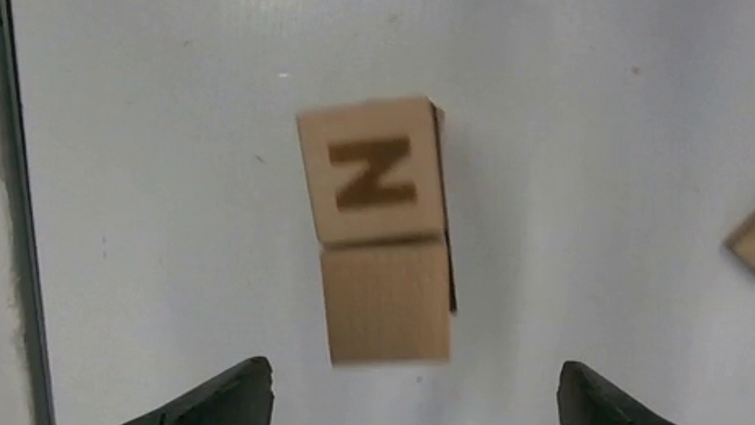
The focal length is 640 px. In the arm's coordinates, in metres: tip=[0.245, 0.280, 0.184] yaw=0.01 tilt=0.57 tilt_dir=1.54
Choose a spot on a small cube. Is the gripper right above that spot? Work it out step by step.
Small cube: pixel (384, 290)
Spot straight below the gripper: (413, 359)
Error right in the picture ≈ -0.006 m
Error up in the picture ≈ 0.018 m
Picture right, in the arm's axes = (cos(yaw), sin(yaw)) = (cos(0.01), sin(0.01)) = (1.000, 0.010)
Picture up, in the arm's axes = (-sin(yaw), cos(yaw)) = (-0.010, 1.000)
Move = error right × picture right + error up × picture up = -0.006 × (1.000, 0.010) + 0.018 × (-0.010, 1.000) = (-0.006, 0.018) m
Goal = tip + move = (0.245, 0.280) + (-0.006, 0.018) = (0.239, 0.298) m
Length of the move = √((-0.006)² + 0.018²) = 0.019 m
Lined up (within 0.02 m)? 0.019 < 0.02, so yes
